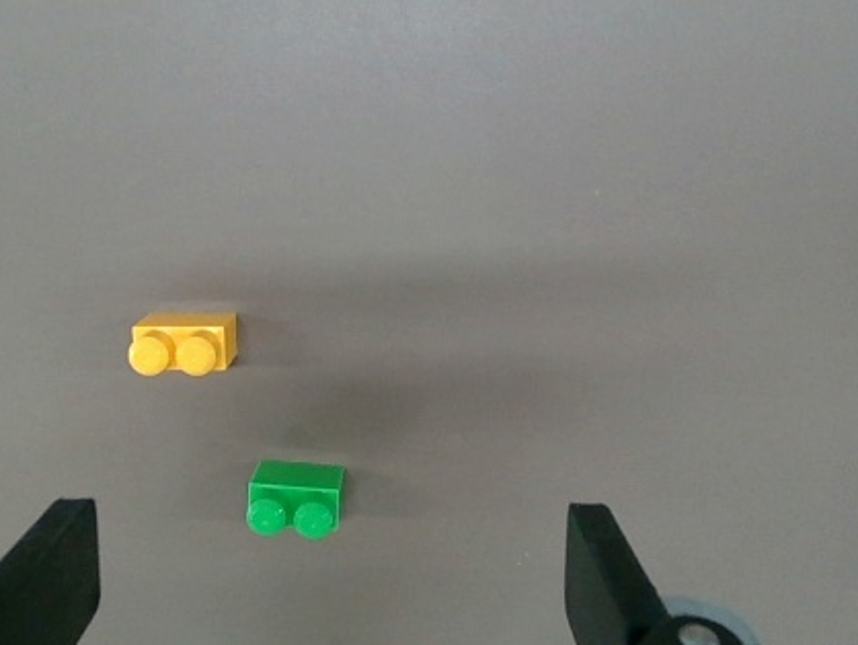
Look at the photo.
**Question:** Is less or more of the green two-stud brick at (296,500) found on the photo's right half than on its left half?
**Answer:** Less.

**Question:** Going by the picture, should the green two-stud brick at (296,500) be shifted right or left to make it more off-centre?
**Answer:** Left.

**Question:** Is less or more of the yellow block at (185,342) found on the photo's left half than on its right half?
**Answer:** More.

